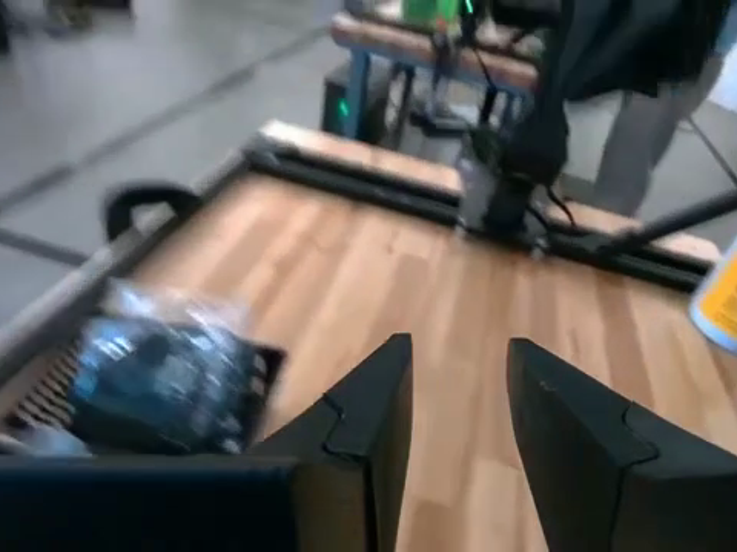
The z-distance from the camera to the point at [381, 95] is 2.42 metres.
Straight-line distance, the point at [515, 77] to the point at [100, 440]: 1.63 metres.
The camera sees the point at [515, 77] at a depth of 1.62 metres.
The point at [553, 377] lies at a distance from the point at [381, 95] of about 2.50 metres.
